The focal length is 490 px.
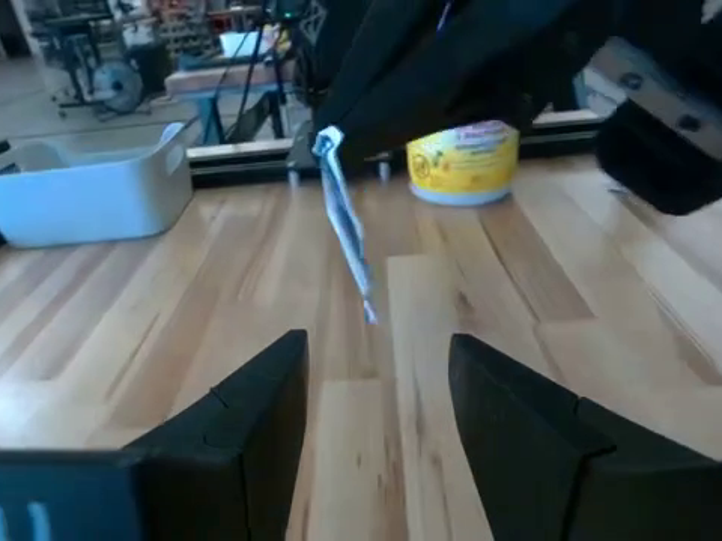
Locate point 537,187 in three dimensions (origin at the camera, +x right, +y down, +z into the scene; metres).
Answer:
(0.183, -0.087, 0.513)

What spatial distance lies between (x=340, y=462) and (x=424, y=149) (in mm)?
318

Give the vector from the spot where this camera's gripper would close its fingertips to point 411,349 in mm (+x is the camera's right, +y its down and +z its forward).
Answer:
(26, 30, 201)

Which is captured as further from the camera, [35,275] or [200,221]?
[200,221]

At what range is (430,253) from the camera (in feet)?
1.357

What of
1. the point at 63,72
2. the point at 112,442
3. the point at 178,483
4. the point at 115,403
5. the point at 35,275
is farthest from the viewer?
the point at 63,72

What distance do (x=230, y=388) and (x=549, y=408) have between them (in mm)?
48

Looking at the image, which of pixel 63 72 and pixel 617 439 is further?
pixel 63 72

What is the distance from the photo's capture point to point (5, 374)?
0.322 m

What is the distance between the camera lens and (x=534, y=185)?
0.518 meters

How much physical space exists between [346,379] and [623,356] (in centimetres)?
16.2

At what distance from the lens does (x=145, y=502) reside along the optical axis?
34 mm

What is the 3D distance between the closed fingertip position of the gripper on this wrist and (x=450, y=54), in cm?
7.5

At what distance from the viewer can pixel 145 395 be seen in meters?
0.294

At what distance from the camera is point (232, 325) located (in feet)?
1.149

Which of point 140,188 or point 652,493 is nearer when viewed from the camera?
point 652,493

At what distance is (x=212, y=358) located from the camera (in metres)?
0.320

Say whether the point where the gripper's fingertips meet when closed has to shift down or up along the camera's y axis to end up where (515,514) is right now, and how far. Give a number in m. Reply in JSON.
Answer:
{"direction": "down", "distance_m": 0.018}

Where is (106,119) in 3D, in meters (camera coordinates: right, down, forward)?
(-2.033, -1.205, 3.797)

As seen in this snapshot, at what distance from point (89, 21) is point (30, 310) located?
446.6 centimetres

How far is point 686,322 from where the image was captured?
30.9cm

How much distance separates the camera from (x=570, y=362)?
11.33 inches

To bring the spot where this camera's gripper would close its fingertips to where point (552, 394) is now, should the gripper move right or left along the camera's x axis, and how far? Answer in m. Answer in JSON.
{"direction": "right", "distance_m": 0.023}

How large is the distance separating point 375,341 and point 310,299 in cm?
7.2

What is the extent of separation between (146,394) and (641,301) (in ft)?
1.074

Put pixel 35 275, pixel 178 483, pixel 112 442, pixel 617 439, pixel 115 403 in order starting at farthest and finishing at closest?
pixel 35 275
pixel 115 403
pixel 112 442
pixel 617 439
pixel 178 483

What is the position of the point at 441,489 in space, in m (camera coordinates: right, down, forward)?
(0.037, 0.101, 0.224)
